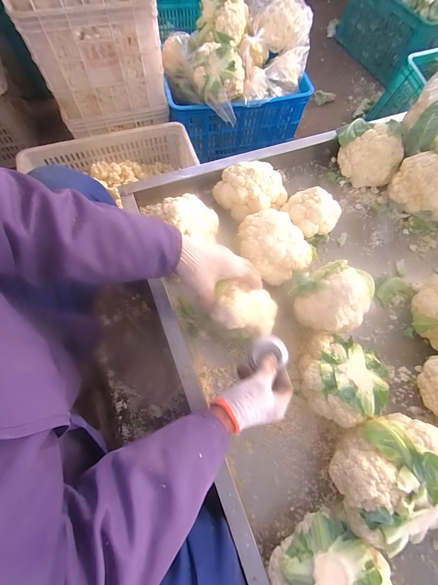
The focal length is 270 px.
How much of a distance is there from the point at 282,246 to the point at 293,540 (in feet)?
1.60

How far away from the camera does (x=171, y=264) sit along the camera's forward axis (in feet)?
1.28

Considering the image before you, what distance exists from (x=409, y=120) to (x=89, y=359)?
1081 mm

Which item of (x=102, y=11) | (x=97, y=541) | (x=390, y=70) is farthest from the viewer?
(x=390, y=70)

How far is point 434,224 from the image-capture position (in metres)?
0.71

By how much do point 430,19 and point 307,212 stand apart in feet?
4.70

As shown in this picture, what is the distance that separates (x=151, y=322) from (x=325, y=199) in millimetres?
646

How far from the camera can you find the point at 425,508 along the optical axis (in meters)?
0.36

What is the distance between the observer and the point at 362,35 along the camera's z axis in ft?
4.68

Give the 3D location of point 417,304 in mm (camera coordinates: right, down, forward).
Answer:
(437, 26, 585)

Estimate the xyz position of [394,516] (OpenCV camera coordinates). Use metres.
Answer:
(0.236, 0.300, 0.357)

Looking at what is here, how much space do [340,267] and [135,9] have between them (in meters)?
0.80

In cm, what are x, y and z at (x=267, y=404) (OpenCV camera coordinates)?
(7.1, 16.4, 39.1)

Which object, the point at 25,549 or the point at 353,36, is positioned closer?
the point at 25,549

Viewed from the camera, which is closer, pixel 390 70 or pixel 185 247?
pixel 185 247

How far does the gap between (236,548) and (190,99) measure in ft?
3.93

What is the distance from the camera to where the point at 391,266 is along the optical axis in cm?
66.5

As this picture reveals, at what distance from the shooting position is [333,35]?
5.138 feet

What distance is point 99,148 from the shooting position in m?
0.86

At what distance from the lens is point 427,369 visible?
0.50 meters

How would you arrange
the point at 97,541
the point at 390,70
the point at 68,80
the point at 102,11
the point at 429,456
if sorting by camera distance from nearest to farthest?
the point at 97,541
the point at 429,456
the point at 102,11
the point at 68,80
the point at 390,70

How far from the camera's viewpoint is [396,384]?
56.2 cm

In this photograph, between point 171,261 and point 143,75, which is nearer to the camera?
point 171,261
